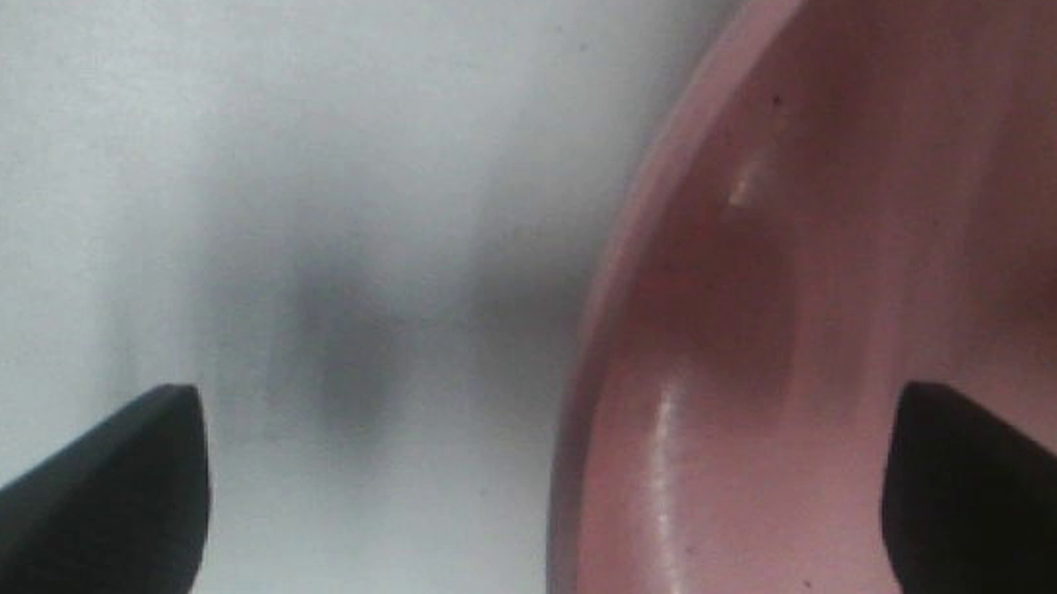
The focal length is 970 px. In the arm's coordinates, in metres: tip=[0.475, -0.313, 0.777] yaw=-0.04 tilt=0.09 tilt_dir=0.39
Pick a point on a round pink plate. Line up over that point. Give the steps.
Round pink plate: at (857, 162)
Where the gripper would land: (536, 396)
Offset right in the image ≈ 0.042 m
Offset up in the image ≈ 0.033 m
Image right, in the arm's axes = (cos(yaw), sin(yaw)) = (cos(-0.04), sin(-0.04)) = (0.999, -0.040)
Image up, in the arm's axes = (-sin(yaw), cos(yaw)) = (0.040, 0.999)
Move = offset right · image right + offset up · image up = 0.042 · (0.999, -0.040) + 0.033 · (0.040, 0.999) = (0.043, 0.031) m
Goal = tip + move = (0.475, -0.313) + (0.043, 0.031) = (0.518, -0.282) m
Distance to move = √(0.043² + 0.031²) = 0.053 m
Already lined up (within 0.02 m)? 0.053 ≥ 0.02, so no
